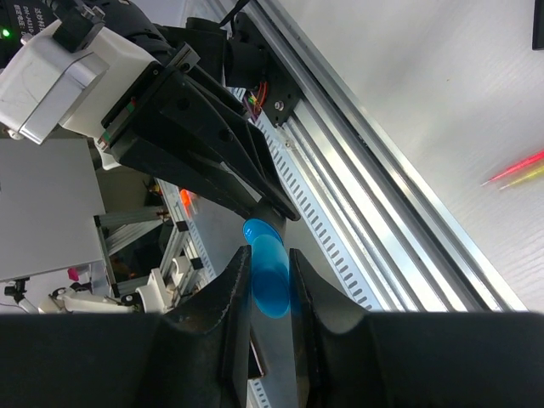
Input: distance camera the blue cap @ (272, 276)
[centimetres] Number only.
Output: 13.4
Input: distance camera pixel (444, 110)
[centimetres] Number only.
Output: 30.1
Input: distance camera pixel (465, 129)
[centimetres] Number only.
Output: 28.9
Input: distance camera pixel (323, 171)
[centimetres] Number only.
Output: 43.4
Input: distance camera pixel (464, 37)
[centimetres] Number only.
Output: 27.9
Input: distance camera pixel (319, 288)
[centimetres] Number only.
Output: 9.3
